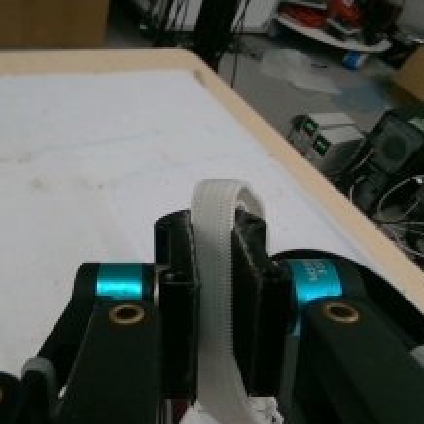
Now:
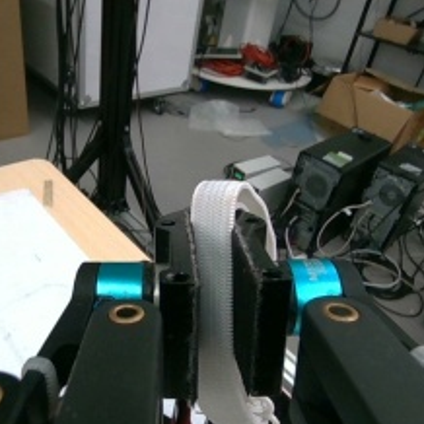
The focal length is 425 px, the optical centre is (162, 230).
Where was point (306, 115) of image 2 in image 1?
[377, 83]
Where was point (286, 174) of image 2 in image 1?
[359, 134]
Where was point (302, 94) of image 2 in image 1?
[376, 60]
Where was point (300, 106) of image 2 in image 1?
[373, 72]
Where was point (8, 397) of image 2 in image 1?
on the gripper
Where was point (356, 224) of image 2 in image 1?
[421, 196]
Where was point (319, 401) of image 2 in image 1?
on the gripper
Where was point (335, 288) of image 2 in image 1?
on the gripper
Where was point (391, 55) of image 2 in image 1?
out of view
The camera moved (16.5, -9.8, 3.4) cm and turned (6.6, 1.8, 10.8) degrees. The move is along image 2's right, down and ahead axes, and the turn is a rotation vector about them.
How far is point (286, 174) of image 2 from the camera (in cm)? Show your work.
Match in image 1: (359, 134)
Lens distortion: small
With the camera's turn undone = (359, 134) rotated by (-6.6, -1.8, -10.8) degrees = (323, 153)
Disparity in x = 323 - 286 = 37 px
Pixels from centre = 323 - 162 = 161 px
Depth = (focal length × move right - pixels from centre × move ahead) / disparity = (425 × 16.5 - 161 × 3.4) / 37 = (7012.5 - 547.4) / 37 = 6465.1 / 37 = 174.7 cm
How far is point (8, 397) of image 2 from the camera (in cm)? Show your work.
Match in image 1: it moves with the camera, so can't triangulate
Depth ≈ 5.3 cm
